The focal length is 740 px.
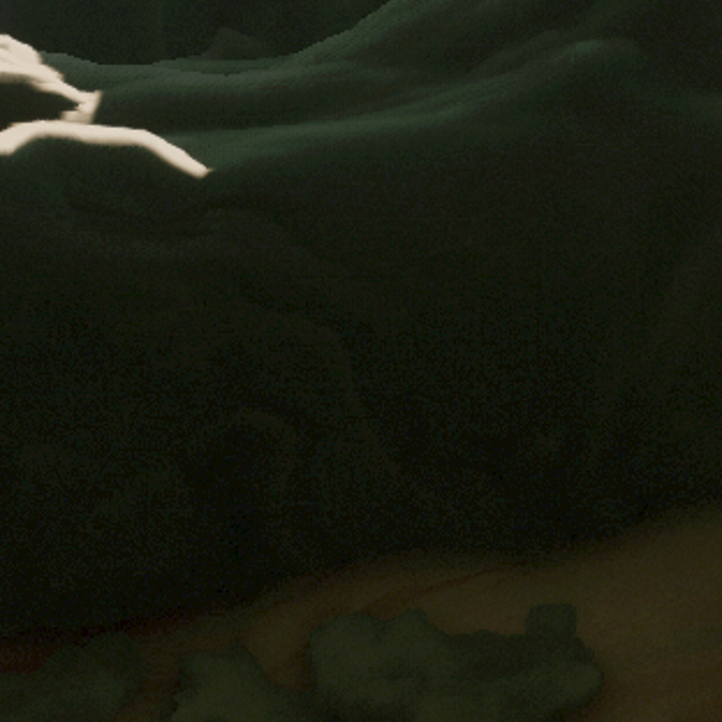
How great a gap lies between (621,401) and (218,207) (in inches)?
215

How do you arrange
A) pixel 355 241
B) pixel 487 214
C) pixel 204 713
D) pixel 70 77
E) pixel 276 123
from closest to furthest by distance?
pixel 487 214
pixel 355 241
pixel 204 713
pixel 276 123
pixel 70 77

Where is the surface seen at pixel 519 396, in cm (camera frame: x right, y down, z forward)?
(197, 38, 922)

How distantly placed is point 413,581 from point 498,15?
9406mm

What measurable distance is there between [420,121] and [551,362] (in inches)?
134

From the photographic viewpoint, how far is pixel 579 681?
8672mm

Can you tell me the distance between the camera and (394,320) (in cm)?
958

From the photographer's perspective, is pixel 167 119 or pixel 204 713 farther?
pixel 167 119

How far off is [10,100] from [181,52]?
16234 mm

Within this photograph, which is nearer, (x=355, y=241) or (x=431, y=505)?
(x=355, y=241)

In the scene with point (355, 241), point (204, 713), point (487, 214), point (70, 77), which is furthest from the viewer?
point (70, 77)

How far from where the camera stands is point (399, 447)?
34.0ft

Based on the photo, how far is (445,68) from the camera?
39.1ft

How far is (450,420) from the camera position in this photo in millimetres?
9764

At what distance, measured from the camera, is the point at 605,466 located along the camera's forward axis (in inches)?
381

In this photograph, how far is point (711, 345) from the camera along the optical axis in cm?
959

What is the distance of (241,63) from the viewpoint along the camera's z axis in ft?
64.2

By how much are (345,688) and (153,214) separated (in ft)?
20.0

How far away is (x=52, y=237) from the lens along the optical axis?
9214 millimetres

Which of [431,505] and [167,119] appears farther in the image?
[167,119]

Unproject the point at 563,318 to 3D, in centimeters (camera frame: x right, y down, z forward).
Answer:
(241, -56, 872)

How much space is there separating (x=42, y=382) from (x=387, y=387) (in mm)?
4559

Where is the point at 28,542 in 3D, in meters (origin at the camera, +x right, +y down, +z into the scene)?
(-4.54, 2.38, 10.88)
